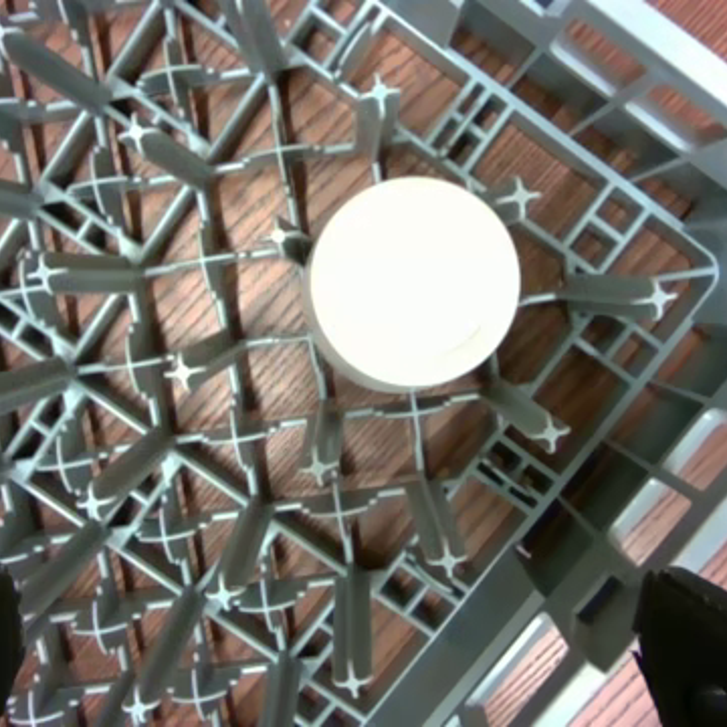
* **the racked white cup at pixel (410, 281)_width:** 57 mm
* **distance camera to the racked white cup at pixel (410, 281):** 174 mm
